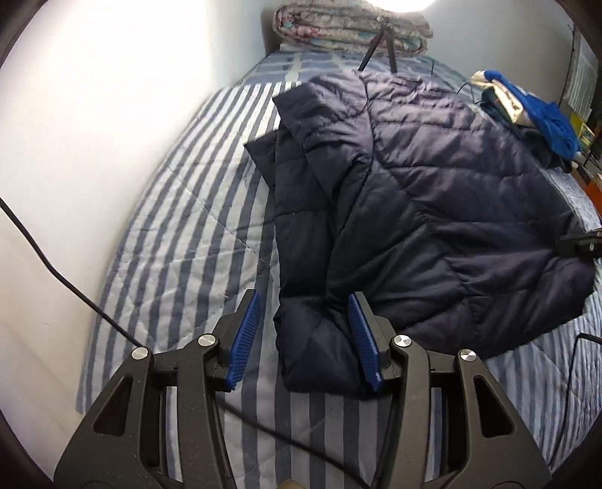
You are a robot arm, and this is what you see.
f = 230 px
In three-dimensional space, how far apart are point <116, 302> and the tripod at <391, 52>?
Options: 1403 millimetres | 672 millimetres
672 millimetres
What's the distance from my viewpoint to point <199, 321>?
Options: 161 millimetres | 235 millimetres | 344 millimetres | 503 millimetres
161 millimetres
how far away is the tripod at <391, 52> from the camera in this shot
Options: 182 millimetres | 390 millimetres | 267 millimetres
390 millimetres
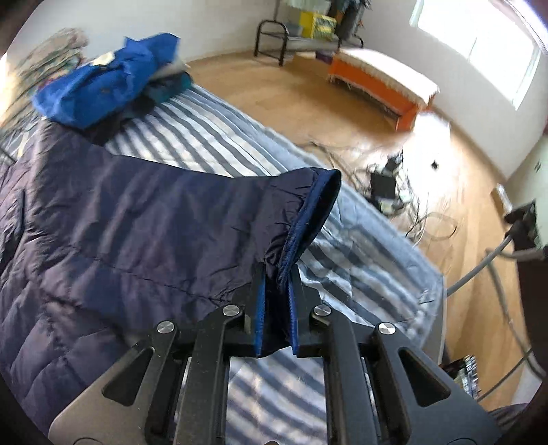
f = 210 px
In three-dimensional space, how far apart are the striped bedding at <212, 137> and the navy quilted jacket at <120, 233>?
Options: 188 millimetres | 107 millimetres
188 millimetres
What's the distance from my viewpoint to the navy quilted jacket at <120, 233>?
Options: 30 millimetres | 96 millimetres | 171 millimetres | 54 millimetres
171 millimetres
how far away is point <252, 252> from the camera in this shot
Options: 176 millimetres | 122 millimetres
176 millimetres
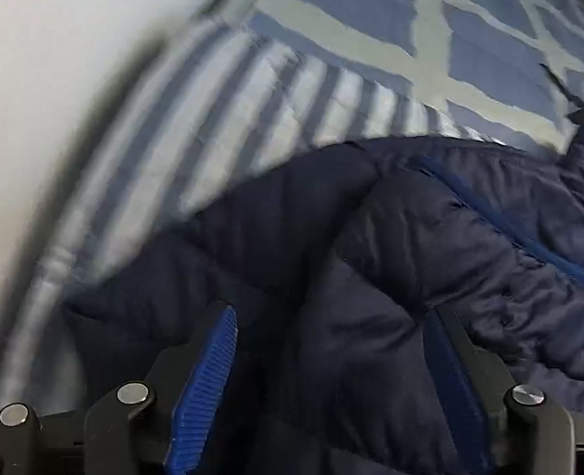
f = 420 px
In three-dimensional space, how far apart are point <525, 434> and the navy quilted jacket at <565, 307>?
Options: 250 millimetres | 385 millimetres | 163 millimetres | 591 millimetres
163 millimetres
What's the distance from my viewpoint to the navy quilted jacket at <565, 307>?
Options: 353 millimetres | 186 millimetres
186 millimetres
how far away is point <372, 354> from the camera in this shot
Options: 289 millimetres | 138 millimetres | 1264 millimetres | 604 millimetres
138 millimetres
